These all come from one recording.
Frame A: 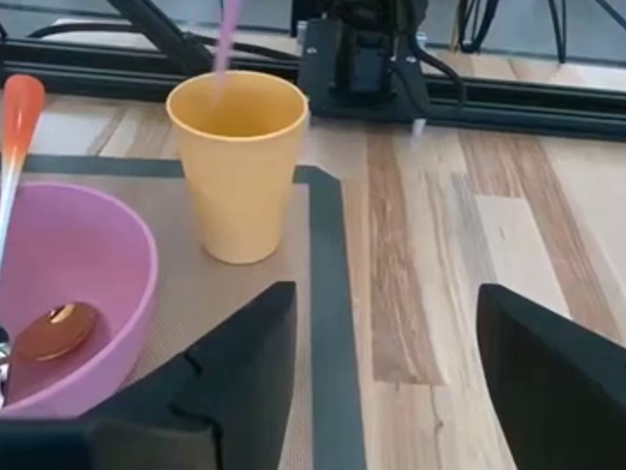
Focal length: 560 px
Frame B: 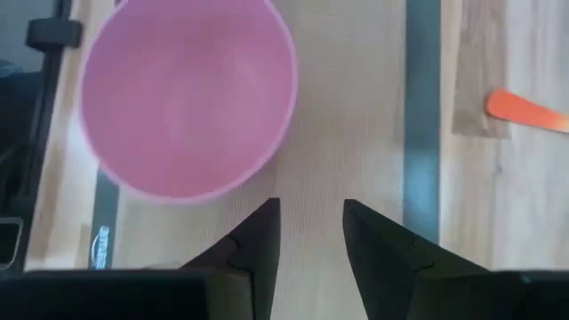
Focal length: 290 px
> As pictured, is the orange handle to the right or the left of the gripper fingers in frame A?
left
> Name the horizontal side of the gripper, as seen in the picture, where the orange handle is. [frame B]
right
